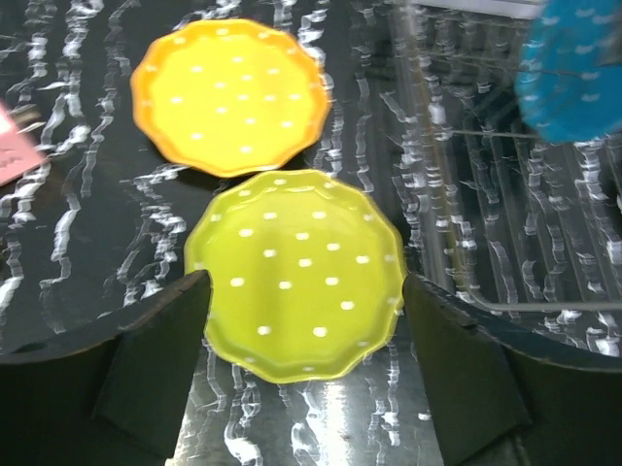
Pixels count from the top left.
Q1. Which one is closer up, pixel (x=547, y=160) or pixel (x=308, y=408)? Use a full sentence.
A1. The nearer to the camera, of pixel (x=547, y=160) and pixel (x=308, y=408), is pixel (x=308, y=408).

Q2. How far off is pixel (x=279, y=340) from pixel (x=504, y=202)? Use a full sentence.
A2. Between pixel (x=504, y=202) and pixel (x=279, y=340), the distance is 29.1 cm.

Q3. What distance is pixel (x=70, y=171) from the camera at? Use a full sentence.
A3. Relative to the camera, pixel (x=70, y=171) sits at a depth of 36.0 cm.

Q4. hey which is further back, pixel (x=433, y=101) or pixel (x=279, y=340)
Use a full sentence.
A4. Comparing pixel (x=433, y=101) with pixel (x=279, y=340), the object at greater depth is pixel (x=433, y=101).

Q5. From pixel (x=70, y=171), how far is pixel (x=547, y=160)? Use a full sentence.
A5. Pixel (x=70, y=171) and pixel (x=547, y=160) sit about 52.4 cm from each other.

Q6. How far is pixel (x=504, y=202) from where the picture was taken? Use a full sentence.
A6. Pixel (x=504, y=202) is at a depth of 42.2 cm.

